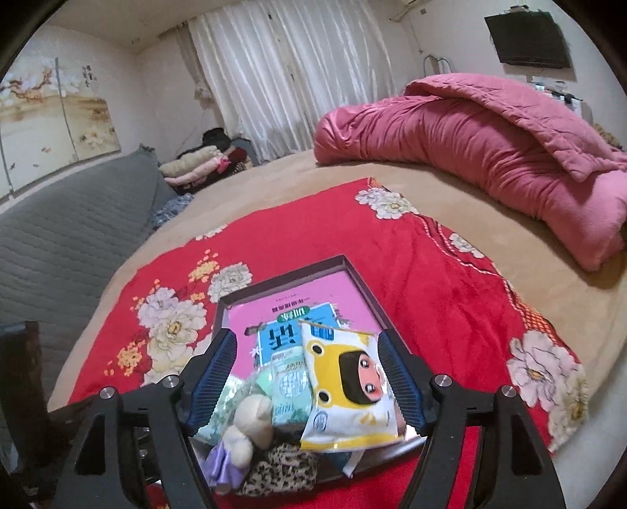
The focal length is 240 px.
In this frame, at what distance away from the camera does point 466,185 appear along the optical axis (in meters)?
0.550

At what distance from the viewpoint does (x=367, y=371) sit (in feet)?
0.581

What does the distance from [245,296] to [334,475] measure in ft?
1.019

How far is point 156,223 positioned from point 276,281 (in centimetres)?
128.8

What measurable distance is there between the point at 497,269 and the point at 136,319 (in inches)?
29.67

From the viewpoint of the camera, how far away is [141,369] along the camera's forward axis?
338mm

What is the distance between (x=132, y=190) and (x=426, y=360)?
5.440 ft

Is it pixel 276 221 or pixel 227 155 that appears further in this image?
pixel 227 155

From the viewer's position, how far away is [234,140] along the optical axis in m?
2.281

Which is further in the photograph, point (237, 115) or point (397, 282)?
point (237, 115)

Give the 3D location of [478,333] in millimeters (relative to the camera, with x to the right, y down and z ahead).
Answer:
(196, 75, 223)

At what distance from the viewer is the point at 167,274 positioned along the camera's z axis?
613 millimetres

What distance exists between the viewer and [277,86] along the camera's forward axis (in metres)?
2.133

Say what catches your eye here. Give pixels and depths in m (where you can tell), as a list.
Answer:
- yellow wet-wipe pack (347,386): 0.161 m
- leopard-print cloth (281,470): 0.142 m
- grey quilted headboard (59,242)

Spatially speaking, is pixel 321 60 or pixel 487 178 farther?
pixel 321 60

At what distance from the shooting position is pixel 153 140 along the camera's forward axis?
188.8 cm

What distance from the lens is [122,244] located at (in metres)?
0.960

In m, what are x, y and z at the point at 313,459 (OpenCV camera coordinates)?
(0.003, 0.147, 0.144)
